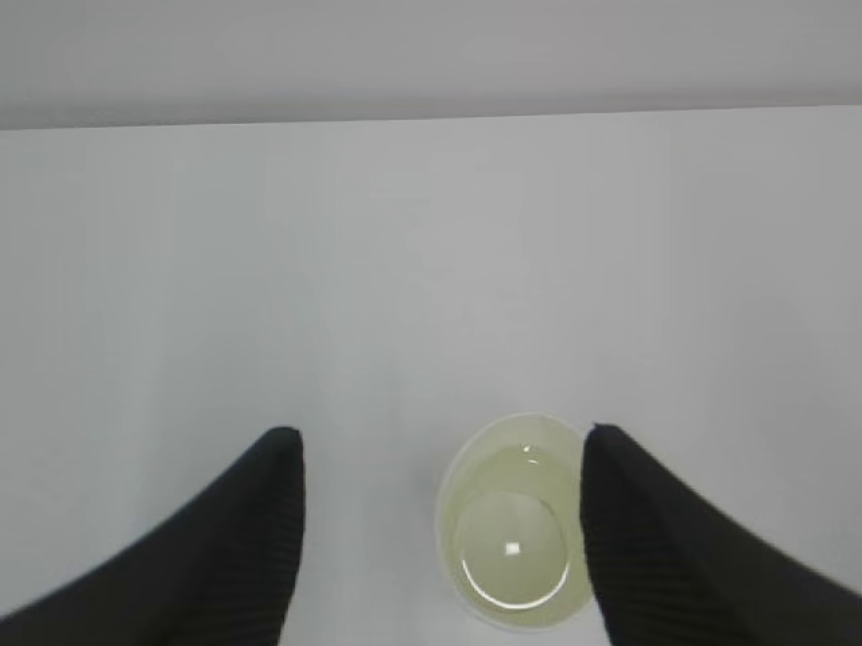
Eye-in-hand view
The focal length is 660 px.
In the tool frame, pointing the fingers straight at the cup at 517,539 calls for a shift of 4 centimeters right and 15 centimeters down.
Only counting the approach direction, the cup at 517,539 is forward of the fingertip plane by 15 centimeters.
